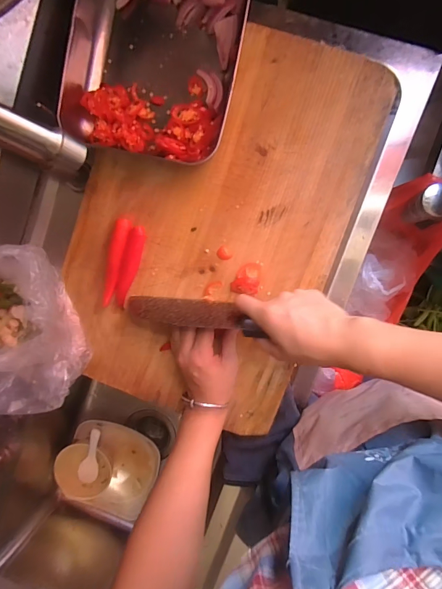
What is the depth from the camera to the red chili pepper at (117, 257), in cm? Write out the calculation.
Edges: (126, 218), (102, 306)
Physical size across the view ≈ 11.9 cm
Apparent size = √((126 − 102)² + (306 − 218)²) = 91 px
Focal length ≈ 350 px
Depth = focal length × physical size ÷ apparent size = 350 × 11.9 ÷ 91 = 45.8 cm
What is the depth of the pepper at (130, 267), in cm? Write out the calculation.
Edges: (141, 226), (119, 306)
Physical size across the view ≈ 10.8 cm
Apparent size = √((141 − 119)² + (306 − 226)²) = 83 px
Depth = focal length × physical size ÷ apparent size = 350 × 10.8 ÷ 83 = 45.5 cm
